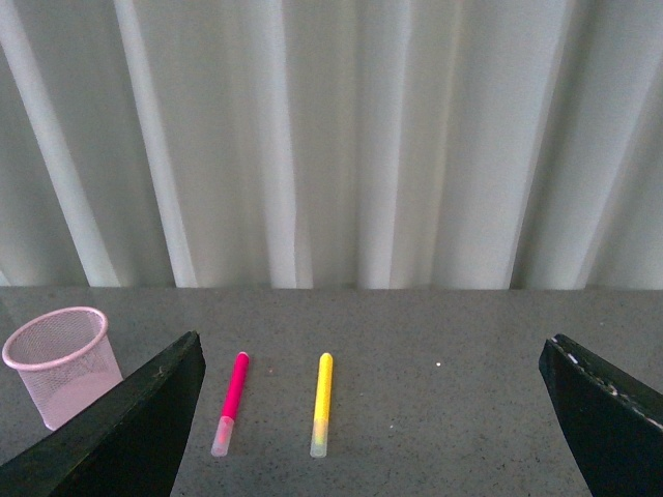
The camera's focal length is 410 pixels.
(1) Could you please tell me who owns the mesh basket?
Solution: Sorry, the photo can't show that.
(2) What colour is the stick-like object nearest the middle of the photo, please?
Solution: It is mainly yellow, with a paler section at its lower end.
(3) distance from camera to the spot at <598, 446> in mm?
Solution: 80
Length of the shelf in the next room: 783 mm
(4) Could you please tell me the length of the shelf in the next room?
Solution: The shelf in the next room is 783 mm long.
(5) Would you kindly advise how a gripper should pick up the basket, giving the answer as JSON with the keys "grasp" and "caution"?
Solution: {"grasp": "Pinch the rim with one finger inside and one outside, then lift straight up.", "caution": "Grip gently, as the thin mesh sides might bend."}
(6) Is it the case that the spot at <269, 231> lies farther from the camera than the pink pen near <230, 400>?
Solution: yes
